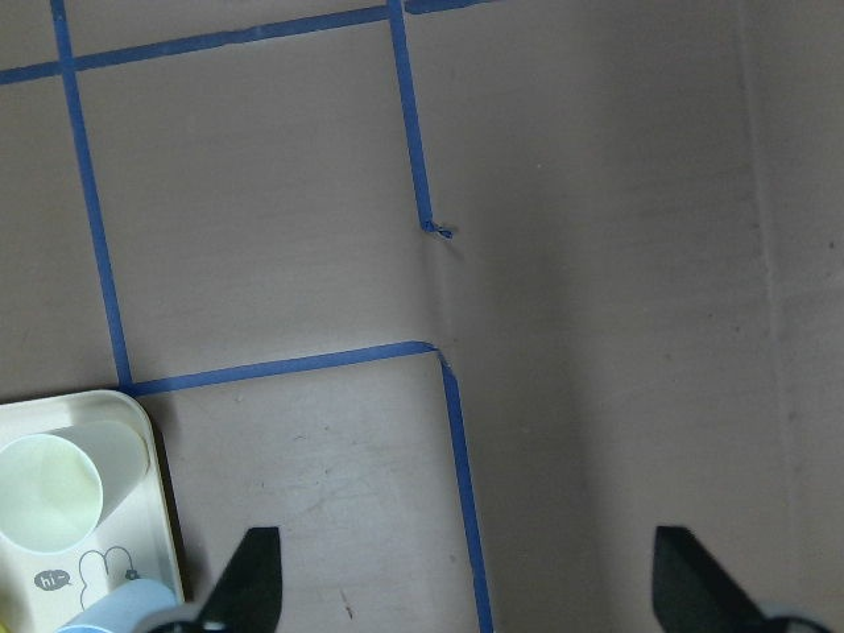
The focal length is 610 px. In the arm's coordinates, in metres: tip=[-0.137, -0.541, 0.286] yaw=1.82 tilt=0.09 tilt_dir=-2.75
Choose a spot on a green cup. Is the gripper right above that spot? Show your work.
Green cup: pixel (48, 487)
Going straight down, the gripper lands at: (451, 386)
Offset right in the image ≈ -0.296 m
Offset up in the image ≈ -0.066 m
Image right, in the arm's axes = (cos(yaw), sin(yaw)) = (cos(1.82), sin(1.82)) = (-0.247, 0.969)
Image up, in the arm's axes = (-sin(yaw), cos(yaw)) = (-0.969, -0.247)
Move = offset right * image right + offset up * image up = -0.296 * (-0.247, 0.969) + (-0.066) * (-0.969, -0.247) = (0.137, -0.271) m
New position = tip + move = (-0.137, -0.541) + (0.137, -0.271) = (0.000, -0.812) m
Length of the move = sqrt(0.137^2 + (-0.271)^2) = 0.304 m
Lined up (within 0.02 m)? 0.304 >= 0.02, so no
